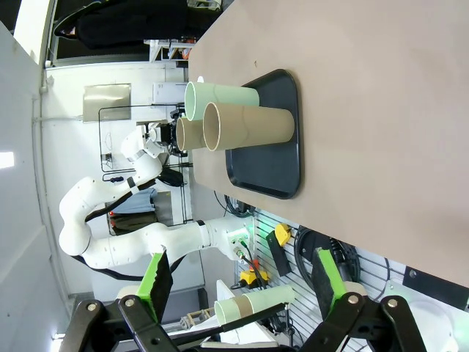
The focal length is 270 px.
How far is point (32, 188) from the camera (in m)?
3.20
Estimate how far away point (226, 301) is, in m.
0.74
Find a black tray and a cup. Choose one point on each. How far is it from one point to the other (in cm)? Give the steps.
Black tray: pixel (267, 169), depth ≈ 60.2 cm
Cup: pixel (199, 94), depth ≈ 52.2 cm
Gap in the image plane ≈ 21.0 cm
Depth gap = 60.2 - 52.2 = 8.0 cm
Distance = √(gap in the image plane² + depth gap²) = √(21.0² + 8.0²) = 22.5 cm
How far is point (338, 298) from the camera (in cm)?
9.7
